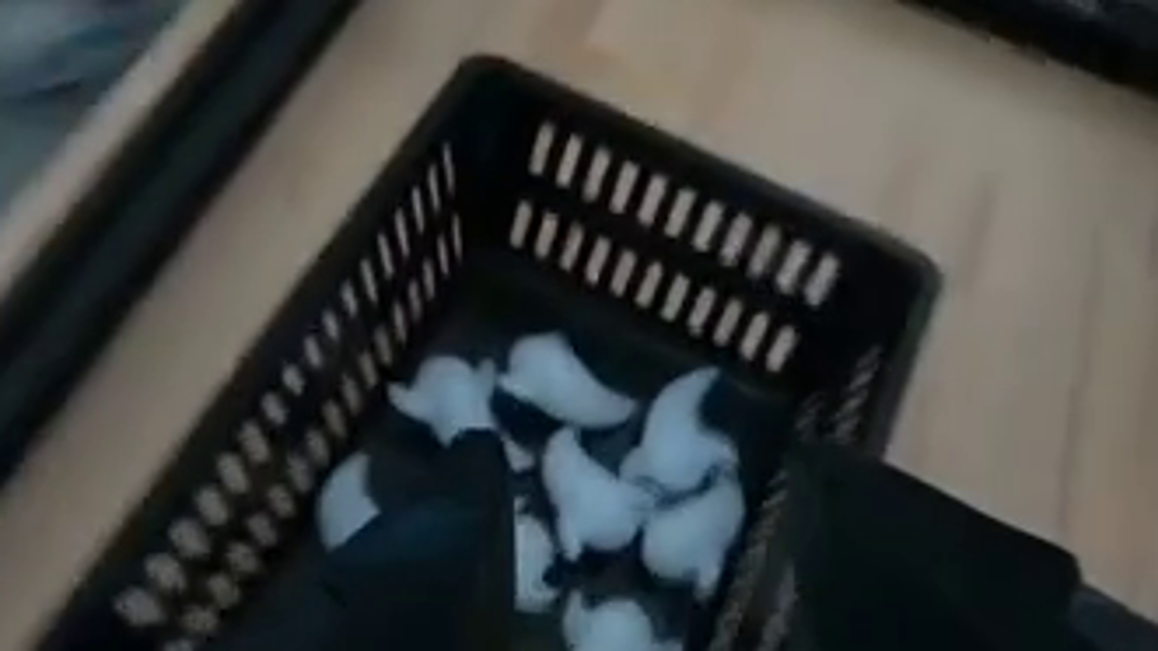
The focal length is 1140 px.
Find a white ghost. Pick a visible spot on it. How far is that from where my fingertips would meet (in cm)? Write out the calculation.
Where the fingertips would meet: pixel (683, 495), depth ≈ 11.0 cm
White ghost: pixel (551, 379), depth ≈ 26.2 cm
Forward = object depth − fingertip depth = 26.2 − 11.0 = 15.2 cm
Right of the fingertips ≈ -1.6 cm
Down from the fingertips ≈ 0.0 cm
Total distance = √(forward² + right² + down²) = √(15.2² + (-1.6)² + 0.0²) = 15.3 cm
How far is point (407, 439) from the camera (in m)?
0.254
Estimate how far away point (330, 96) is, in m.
0.310
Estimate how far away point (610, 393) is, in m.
0.265
